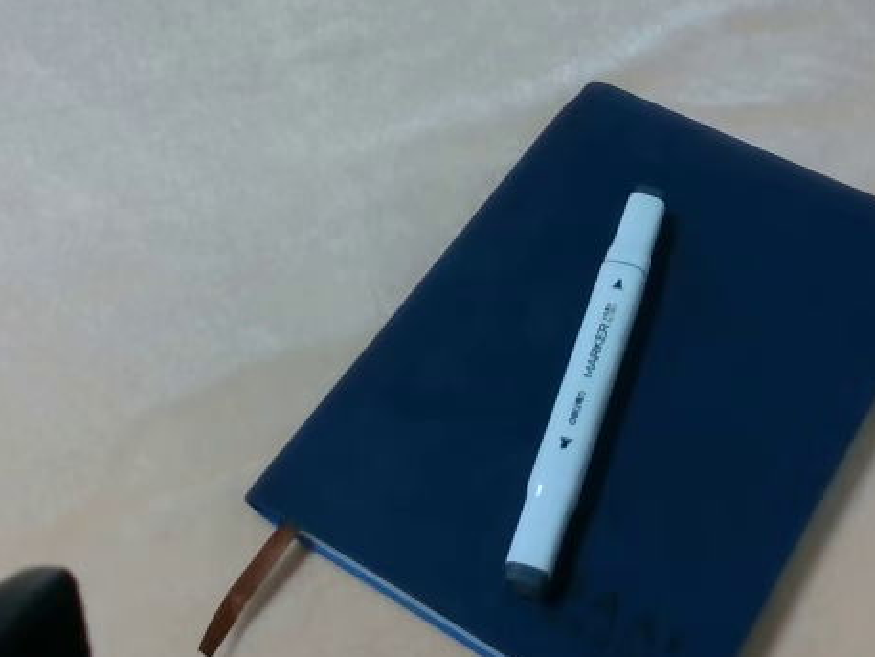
Which side edge of the image, left or right, would the navy notebook reach first if pushed sideways along the shortest route out? right
Does the navy notebook fall inside the left half of the frame? no
